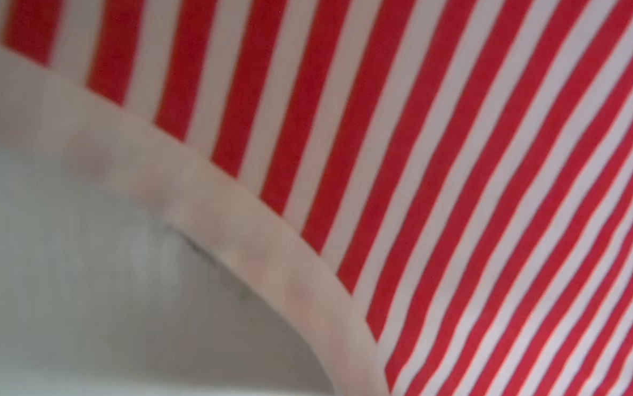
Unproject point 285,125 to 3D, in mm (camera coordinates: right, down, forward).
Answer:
(-5, -13, 75)

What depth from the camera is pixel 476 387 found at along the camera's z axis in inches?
3.74

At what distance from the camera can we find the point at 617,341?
92 millimetres

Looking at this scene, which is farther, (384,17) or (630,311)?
(630,311)

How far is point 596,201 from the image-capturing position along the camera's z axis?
0.259 ft

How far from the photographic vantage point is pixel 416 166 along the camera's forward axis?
0.255 feet

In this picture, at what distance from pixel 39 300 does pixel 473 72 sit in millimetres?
102

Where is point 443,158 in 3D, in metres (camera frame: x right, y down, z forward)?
(0.029, -0.008, 0.077)

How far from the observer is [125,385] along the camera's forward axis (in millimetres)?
95

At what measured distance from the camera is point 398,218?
8.1 cm

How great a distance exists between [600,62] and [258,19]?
2.74 inches

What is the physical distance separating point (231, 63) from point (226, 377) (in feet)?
0.23

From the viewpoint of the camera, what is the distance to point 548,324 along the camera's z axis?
0.09 metres

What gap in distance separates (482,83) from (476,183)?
0.02 metres

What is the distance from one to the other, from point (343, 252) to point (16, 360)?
0.08 metres

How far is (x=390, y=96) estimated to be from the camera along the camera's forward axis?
73 millimetres

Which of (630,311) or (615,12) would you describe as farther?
(630,311)

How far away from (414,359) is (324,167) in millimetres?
56

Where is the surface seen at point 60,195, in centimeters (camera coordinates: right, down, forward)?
(-4.7, 0.0, 7.9)

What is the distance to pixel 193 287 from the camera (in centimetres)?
8.7

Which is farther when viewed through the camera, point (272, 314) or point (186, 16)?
point (272, 314)
